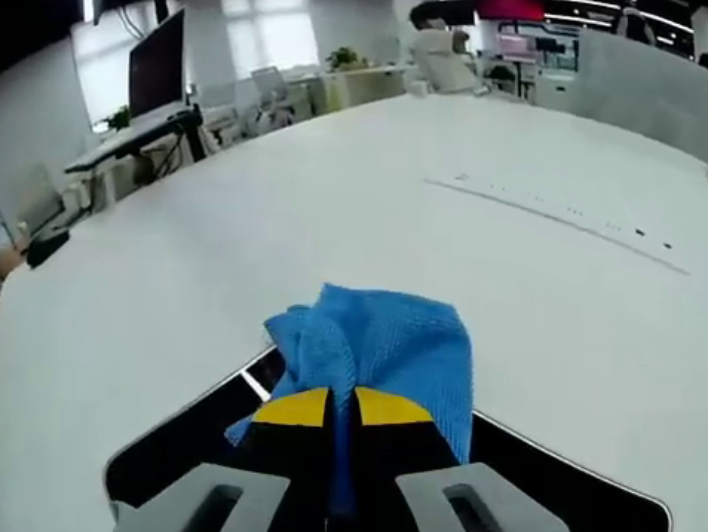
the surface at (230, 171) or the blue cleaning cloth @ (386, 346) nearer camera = blue cleaning cloth @ (386, 346)
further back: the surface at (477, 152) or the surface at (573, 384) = surface at (477, 152)
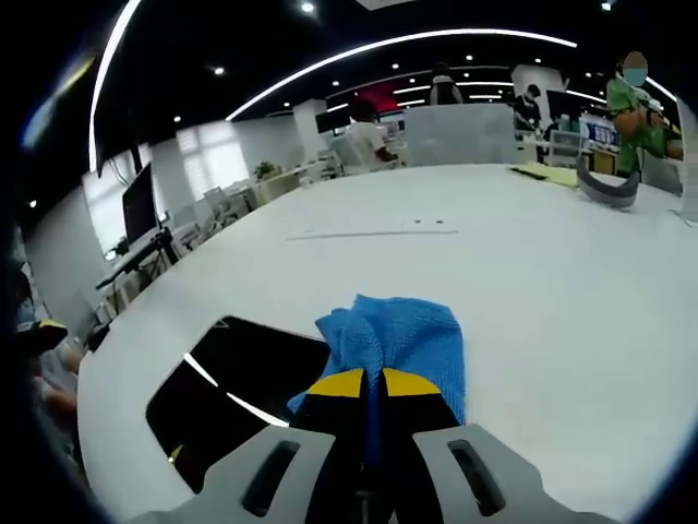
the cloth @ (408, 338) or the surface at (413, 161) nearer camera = cloth @ (408, 338)
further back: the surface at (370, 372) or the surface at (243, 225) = surface at (243, 225)
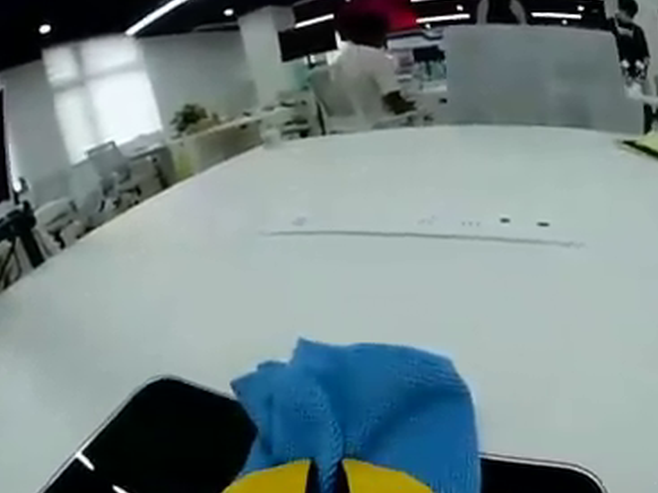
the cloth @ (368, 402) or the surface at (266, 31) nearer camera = cloth @ (368, 402)
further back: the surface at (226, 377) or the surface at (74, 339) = surface at (74, 339)
